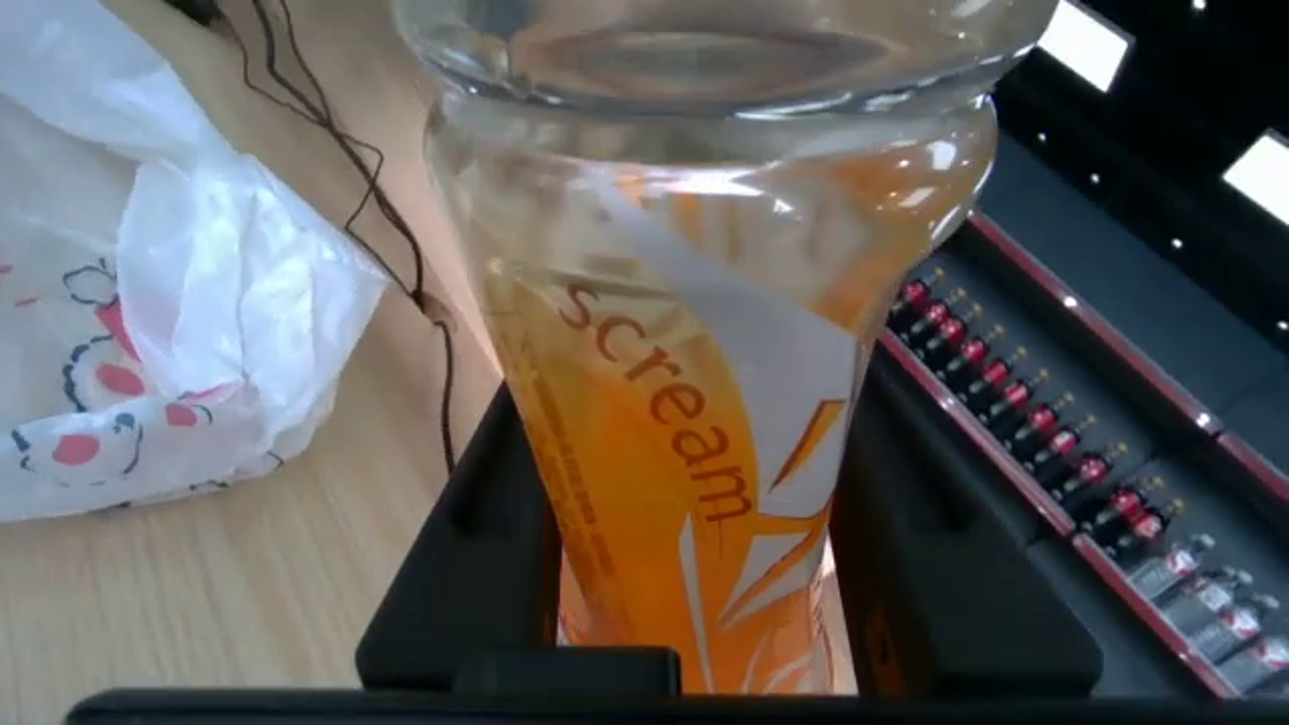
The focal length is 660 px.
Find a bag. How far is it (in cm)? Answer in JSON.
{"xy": [190, 293], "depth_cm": 30.2}
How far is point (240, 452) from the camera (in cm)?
25.1
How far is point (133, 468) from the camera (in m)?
0.207
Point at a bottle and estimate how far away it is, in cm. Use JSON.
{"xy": [1171, 566], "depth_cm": 164.0}
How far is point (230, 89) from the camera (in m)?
0.543
